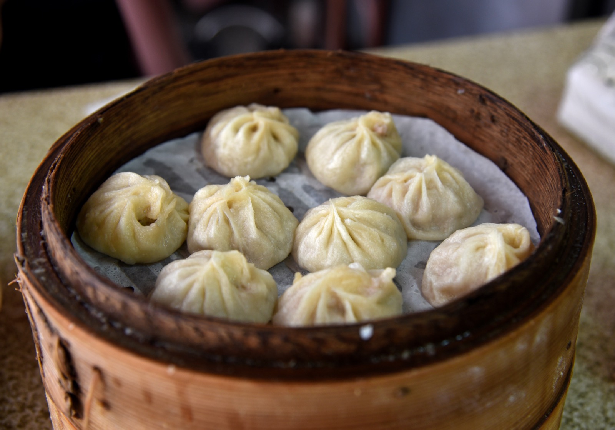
* **nearer to lens (the damp paper liner / the pale dough wrapper seen at [339, 296]):** The pale dough wrapper
* **the surface at [83, 284] distance from lens:** 28.1 cm
* **real distance the pale dough wrapper seen at [339, 296] to the damp paper liner seen at [315, 193]:** 9.8 cm
* **straight-line distance the surface at [83, 284] to the surface at [105, 118]:** 10.0 cm
* **the surface at [130, 139] to the surface at [519, 355] dist:** 19.8 cm
* **the surface at [519, 355] range from camera:** 27.8 cm
* **sensor-to-surface at [105, 118] distance:** 35.7 cm
* **depth of the surface at [130, 139]:** 38.1 cm
